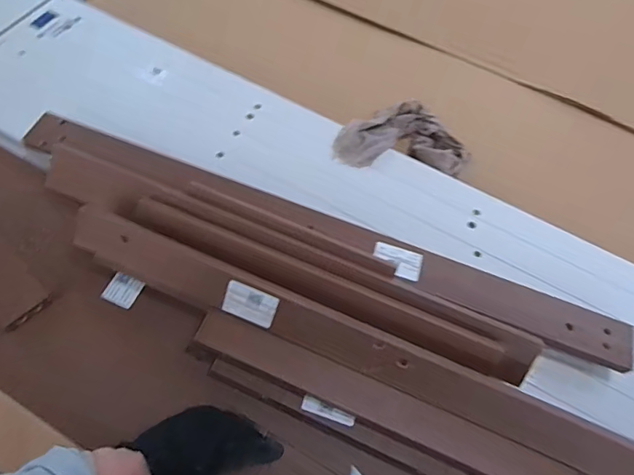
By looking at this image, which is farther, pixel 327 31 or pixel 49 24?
pixel 327 31

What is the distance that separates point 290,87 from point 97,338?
1.10 metres

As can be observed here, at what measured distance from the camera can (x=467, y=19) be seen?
4.869 feet

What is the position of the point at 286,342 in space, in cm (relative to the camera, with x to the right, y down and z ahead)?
(-3.7, 12.1, 56.3)

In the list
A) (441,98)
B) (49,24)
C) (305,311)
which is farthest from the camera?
(441,98)

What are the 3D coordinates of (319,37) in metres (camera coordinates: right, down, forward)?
(0.005, -0.586, 1.437)

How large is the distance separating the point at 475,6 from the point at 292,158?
1022mm

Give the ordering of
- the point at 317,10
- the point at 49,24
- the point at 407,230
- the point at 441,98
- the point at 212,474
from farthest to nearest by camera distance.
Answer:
1. the point at 441,98
2. the point at 317,10
3. the point at 49,24
4. the point at 407,230
5. the point at 212,474

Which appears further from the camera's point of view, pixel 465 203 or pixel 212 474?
pixel 465 203

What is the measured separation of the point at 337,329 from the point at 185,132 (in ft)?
1.32

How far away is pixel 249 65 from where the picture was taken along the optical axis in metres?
1.40

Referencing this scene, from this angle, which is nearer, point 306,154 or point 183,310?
point 183,310

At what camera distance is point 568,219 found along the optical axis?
1598 mm

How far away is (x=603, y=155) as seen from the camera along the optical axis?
149.9cm

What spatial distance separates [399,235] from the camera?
0.72 metres

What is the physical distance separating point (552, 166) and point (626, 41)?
1.245ft

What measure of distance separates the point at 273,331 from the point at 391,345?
0.13 m

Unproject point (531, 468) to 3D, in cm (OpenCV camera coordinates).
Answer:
(22.8, 24.8, 54.6)

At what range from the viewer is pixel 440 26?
1494mm

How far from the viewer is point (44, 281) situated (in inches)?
23.08

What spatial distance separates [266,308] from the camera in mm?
557

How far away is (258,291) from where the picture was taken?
557 mm

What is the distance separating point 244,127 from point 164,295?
0.999 feet
